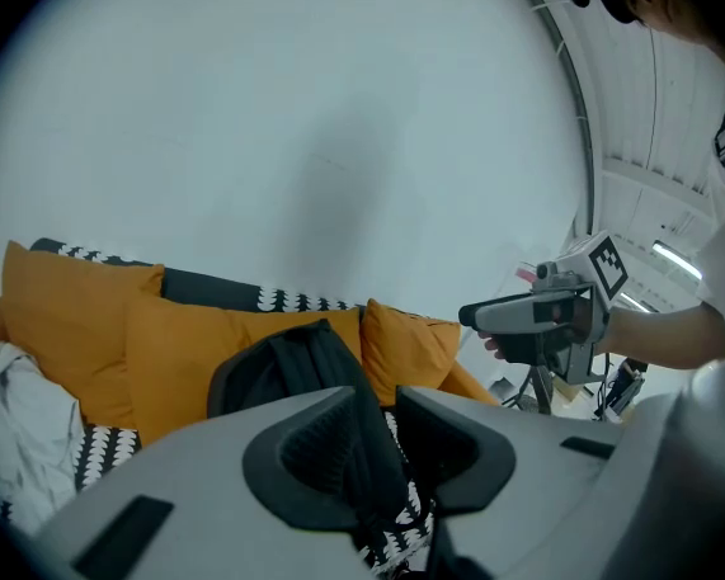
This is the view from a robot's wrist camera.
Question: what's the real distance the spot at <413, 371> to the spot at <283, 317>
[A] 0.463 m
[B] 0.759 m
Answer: A

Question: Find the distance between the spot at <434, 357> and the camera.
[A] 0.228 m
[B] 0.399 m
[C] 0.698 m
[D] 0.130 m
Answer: C

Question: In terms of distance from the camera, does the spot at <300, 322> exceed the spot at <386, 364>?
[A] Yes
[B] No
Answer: B

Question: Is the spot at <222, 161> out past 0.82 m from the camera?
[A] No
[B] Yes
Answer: A

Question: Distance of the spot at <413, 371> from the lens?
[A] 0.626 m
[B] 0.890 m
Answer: A

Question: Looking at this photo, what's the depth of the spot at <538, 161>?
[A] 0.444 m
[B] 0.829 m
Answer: B

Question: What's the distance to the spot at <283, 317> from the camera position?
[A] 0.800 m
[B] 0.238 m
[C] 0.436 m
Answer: C

